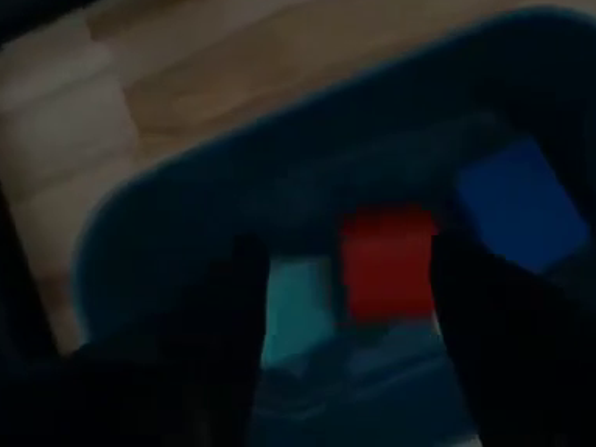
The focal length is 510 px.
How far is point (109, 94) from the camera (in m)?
0.197
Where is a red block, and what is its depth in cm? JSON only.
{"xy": [388, 235], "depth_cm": 15.4}
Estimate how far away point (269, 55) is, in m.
0.191
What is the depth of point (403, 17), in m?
0.186
